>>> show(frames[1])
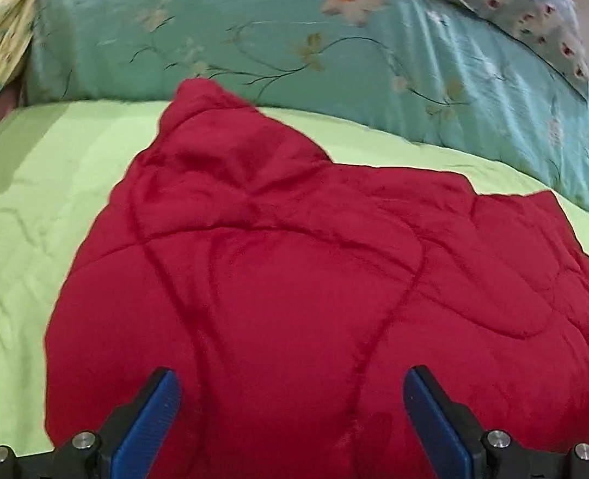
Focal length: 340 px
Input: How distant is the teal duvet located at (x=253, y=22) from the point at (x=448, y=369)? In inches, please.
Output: 20.6 inches
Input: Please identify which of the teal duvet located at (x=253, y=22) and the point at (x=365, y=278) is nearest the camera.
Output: the point at (x=365, y=278)
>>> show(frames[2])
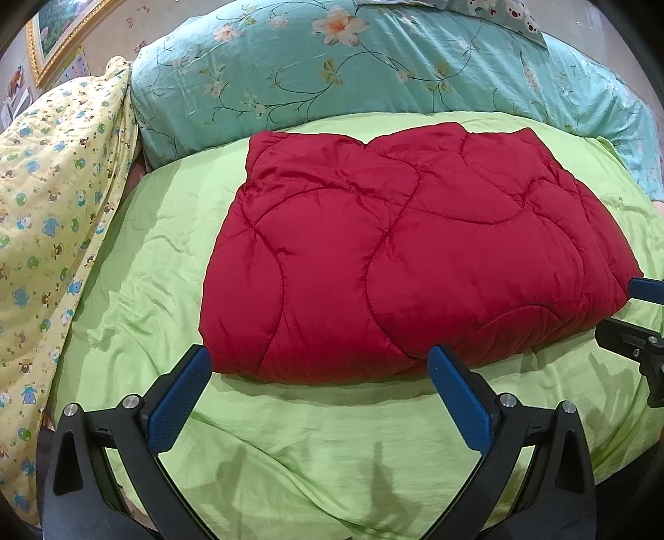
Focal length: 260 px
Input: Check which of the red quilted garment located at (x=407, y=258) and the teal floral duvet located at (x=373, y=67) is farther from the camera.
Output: the teal floral duvet
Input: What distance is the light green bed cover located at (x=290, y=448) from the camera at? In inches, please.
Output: 7.1 inches
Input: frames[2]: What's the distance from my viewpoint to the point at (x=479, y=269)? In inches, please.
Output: 6.1 inches
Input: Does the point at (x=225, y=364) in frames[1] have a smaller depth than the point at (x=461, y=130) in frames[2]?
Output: yep
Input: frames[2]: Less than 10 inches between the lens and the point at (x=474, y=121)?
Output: nope
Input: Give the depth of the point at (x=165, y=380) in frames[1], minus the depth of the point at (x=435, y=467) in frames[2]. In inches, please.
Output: -2.1 inches
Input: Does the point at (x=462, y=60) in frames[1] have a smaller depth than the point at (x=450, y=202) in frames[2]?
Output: nope
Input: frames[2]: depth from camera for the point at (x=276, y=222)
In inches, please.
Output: 8.9 inches
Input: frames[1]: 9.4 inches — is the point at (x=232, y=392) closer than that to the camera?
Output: yep
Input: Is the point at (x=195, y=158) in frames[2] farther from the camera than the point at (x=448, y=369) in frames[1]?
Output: yep
